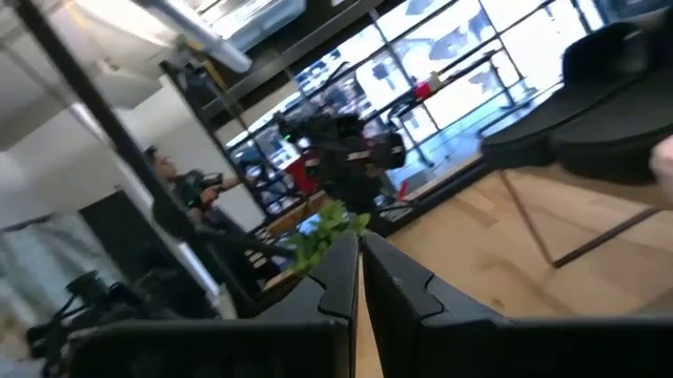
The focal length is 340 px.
Question: Depth order question: does the spot at pixel [306, 74] come after the spot at pixel [24, 190] going away from the camera? Return a boolean.
Answer: true

Question: From the camera's point of view, is the spot at pixel [179, 218] more than 100 cm away? Return a boolean.
Answer: false

Question: Which of the two, the spot at pixel [284, 50] or the spot at pixel [136, 236], is further from the camera? Tell me briefly.
Answer: The spot at pixel [284, 50] is the farther one.

